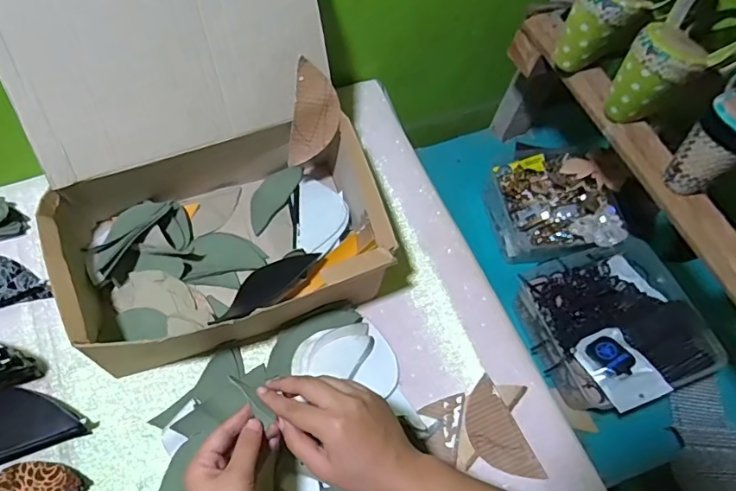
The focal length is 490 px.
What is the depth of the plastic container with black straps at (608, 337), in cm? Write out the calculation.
Edge pixels: (536, 363), (686, 293)
Real size ~ 21.9 cm
Apparent size = sqrt((686 - 536)**2 + (363 - 293)**2) = 166 px
Depth = focal length * real size / apparent size = 490 * 21.9 / 166 = 64.6 cm
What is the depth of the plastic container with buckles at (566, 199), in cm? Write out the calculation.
Edge pixels: (487, 206), (617, 206)
Real size ~ 19.0 cm
Apparent size = 617 - 487 = 130 px
Depth = focal length * real size / apparent size = 490 * 19.0 / 130 = 71.6 cm
